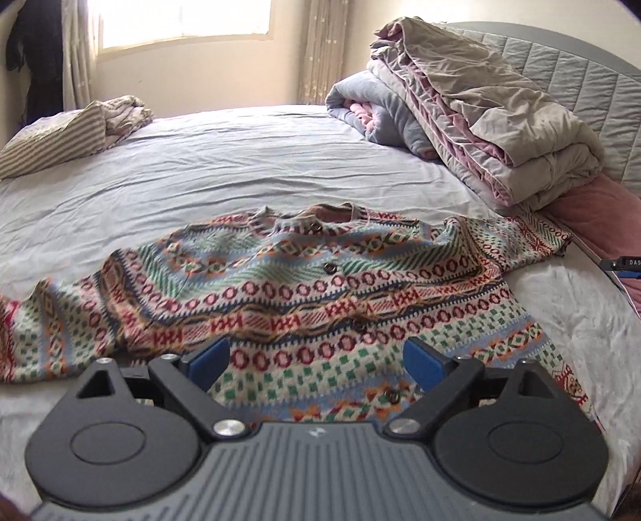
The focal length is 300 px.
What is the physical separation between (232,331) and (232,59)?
230.4cm

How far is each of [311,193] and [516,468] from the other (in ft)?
1.760

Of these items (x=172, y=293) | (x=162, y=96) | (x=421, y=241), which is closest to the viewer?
(x=172, y=293)

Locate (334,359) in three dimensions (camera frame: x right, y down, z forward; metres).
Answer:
(0.016, 0.080, 0.257)

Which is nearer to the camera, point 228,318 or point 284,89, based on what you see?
point 228,318

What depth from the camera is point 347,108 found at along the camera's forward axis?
110.3cm

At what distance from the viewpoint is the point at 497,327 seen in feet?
0.944

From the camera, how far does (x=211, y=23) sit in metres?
1.594

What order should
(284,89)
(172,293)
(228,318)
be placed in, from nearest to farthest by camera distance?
1. (228,318)
2. (172,293)
3. (284,89)

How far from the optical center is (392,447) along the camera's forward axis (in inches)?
2.08

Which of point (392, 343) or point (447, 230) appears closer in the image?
point (392, 343)

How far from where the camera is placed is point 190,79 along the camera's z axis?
1.755 m

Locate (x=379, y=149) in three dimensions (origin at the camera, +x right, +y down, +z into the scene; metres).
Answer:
(0.183, -0.347, 0.804)

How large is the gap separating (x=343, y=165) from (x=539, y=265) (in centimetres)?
48.7

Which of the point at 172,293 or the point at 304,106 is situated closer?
the point at 172,293

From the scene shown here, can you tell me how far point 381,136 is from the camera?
0.850m

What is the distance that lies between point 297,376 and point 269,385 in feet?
0.085

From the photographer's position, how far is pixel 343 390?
23.5 cm

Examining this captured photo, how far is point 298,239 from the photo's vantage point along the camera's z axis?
0.377 m

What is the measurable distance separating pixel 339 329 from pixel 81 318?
0.283 meters

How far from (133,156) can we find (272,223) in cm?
57.8

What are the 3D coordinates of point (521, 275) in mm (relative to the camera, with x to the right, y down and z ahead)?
(327, 10, 396)

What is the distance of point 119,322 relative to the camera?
0.251 meters
